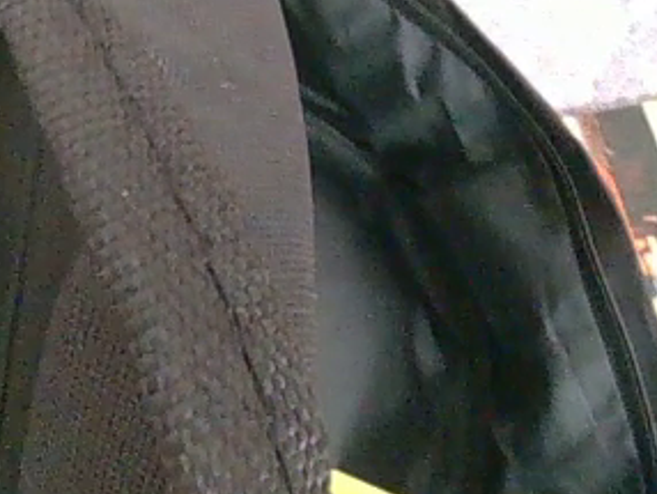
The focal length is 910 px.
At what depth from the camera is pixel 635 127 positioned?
0.472 metres

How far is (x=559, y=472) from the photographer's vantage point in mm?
293

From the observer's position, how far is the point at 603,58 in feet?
1.595

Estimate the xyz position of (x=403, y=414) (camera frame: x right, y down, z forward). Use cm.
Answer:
(2.5, 5.7, 31.9)

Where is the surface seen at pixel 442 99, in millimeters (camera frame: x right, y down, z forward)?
(34, -44, 270)

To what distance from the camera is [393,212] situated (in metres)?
0.314

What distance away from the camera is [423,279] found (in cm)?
32.1

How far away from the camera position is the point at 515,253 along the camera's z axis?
29.0cm

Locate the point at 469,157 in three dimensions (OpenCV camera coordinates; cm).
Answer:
(4.3, -2.8, 28.3)

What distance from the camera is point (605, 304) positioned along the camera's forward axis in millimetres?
273

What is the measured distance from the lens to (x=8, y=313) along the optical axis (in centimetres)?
19.7

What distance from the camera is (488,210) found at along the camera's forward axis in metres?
0.291
